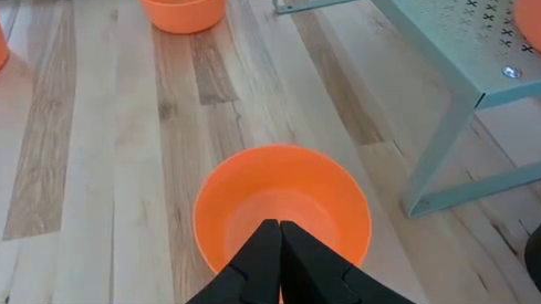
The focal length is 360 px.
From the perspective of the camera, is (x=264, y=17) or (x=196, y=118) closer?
(x=196, y=118)

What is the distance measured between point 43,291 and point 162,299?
8.8cm

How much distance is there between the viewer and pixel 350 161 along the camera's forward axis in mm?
324

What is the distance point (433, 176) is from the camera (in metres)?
0.249

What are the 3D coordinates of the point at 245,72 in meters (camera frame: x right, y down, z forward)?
(-0.029, -0.086, 0.397)

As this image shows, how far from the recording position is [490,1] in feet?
0.764

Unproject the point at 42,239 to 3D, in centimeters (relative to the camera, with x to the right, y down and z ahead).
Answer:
(-18.2, 6.9, 27.0)

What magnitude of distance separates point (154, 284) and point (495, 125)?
338 mm

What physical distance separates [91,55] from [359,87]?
1.006 feet

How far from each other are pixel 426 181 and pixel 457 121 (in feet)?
0.200

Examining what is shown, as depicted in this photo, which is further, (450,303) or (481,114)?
(481,114)

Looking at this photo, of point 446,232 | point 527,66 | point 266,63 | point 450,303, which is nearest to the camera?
point 527,66

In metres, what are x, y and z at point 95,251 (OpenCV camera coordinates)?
(-0.136, 0.077, 0.265)

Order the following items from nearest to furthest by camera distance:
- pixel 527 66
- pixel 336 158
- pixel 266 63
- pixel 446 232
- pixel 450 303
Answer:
pixel 527 66, pixel 450 303, pixel 446 232, pixel 336 158, pixel 266 63

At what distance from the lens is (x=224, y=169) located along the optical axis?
264 millimetres

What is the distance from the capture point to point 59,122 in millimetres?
348

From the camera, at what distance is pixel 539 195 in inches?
12.15

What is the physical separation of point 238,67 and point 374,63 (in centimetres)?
15.0

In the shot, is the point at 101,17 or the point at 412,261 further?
the point at 101,17

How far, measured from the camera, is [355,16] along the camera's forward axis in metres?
0.466

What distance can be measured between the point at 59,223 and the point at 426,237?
29.3cm

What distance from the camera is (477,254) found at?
0.274m

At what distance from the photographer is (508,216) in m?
0.296
